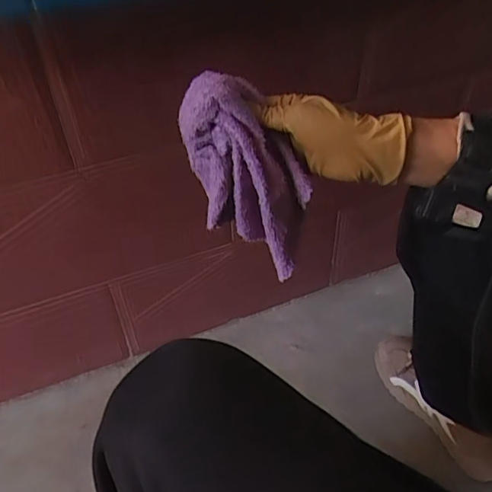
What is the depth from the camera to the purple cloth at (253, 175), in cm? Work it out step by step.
Opposite edges: (222, 73), (281, 282)
Actual size across the line of sight ~ 20.1 cm
Size in the image = sqrt((281 - 222)**2 + (282 - 73)**2) = 217 px
Focal length ~ 500 px
Depth = focal length * actual size / size in the image = 500 * 20.1 / 217 = 46.3 cm
